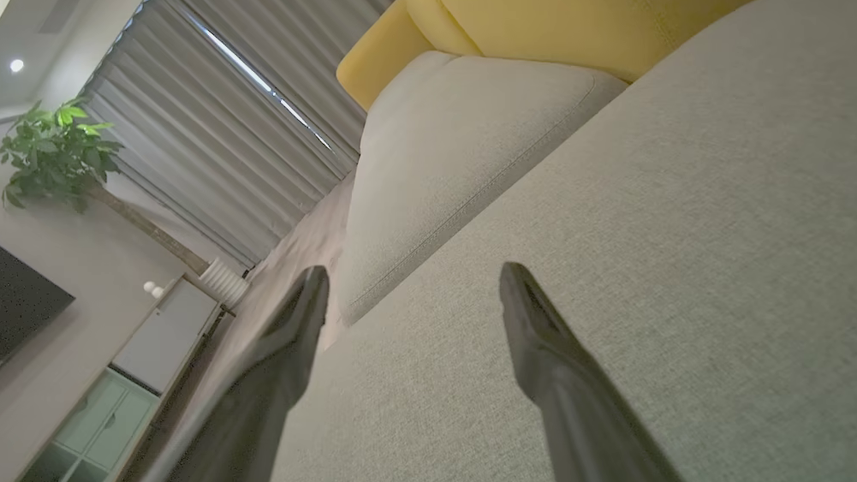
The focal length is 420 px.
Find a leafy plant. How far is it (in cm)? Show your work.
Position in the image: (56, 149)
Edges: (16, 206), (90, 118)
Apparent span = √((90 − 16)² + (206 − 118)²) = 115 px
Physical span ≈ 77.4 cm
Depth = focal length × physical span / apparent span = 420 × 77.4 / 115 = 282.7 cm
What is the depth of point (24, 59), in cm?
298.4
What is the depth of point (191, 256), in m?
3.327
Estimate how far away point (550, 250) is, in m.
0.301
